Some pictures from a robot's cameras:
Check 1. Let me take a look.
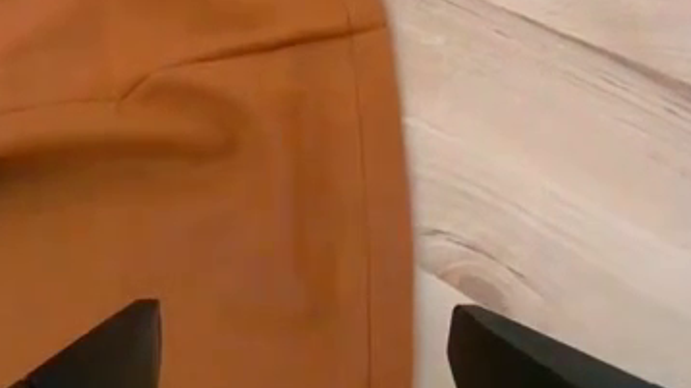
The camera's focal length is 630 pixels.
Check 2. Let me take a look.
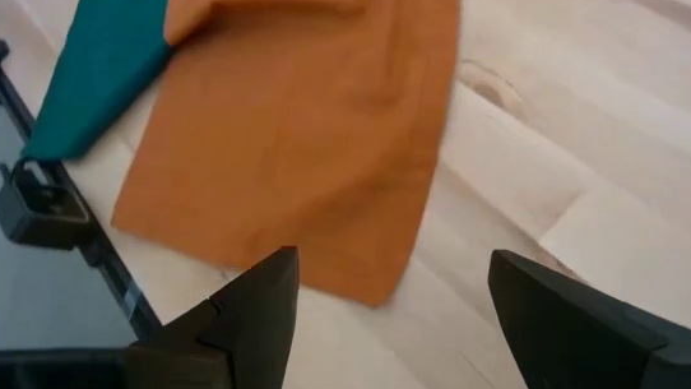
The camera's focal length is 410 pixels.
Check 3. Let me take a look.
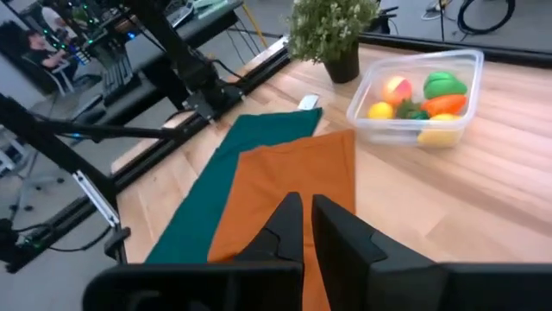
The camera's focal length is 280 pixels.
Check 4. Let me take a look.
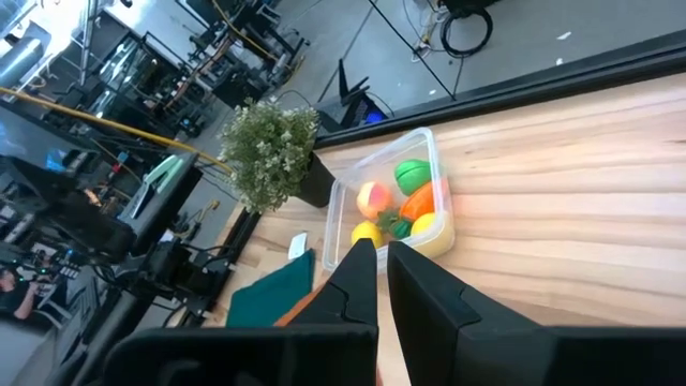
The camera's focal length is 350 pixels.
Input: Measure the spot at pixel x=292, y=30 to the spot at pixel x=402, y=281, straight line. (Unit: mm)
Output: Approximately 5284 mm.
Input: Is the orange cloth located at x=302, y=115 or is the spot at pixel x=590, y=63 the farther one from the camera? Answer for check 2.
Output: That's the orange cloth located at x=302, y=115.
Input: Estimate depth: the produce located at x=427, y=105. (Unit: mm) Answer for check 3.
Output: About 430 mm from the camera.
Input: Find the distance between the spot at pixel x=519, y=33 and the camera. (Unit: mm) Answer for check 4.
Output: Looks like 1841 mm.
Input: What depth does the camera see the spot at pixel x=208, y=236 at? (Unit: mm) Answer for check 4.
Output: Approximately 3296 mm.
